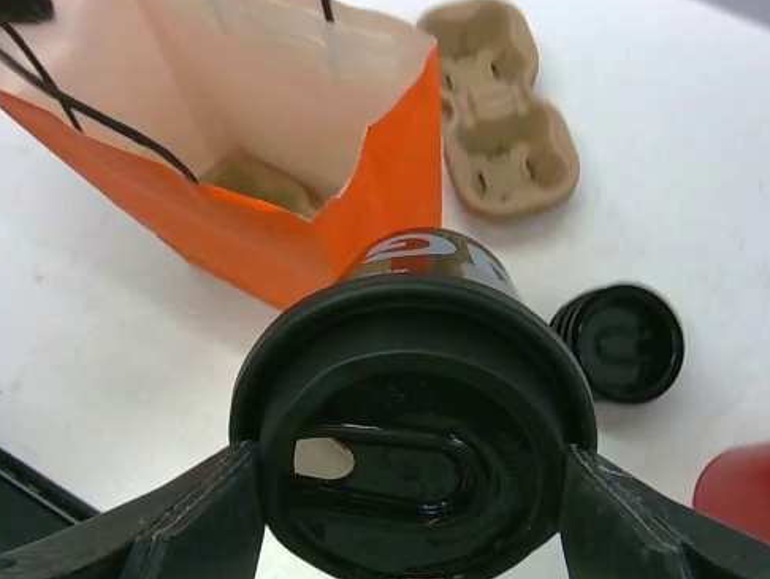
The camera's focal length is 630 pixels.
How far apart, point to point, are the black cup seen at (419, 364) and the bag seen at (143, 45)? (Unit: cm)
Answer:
38.4
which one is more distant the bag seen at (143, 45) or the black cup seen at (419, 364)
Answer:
bag
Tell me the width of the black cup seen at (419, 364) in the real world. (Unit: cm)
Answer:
7.8
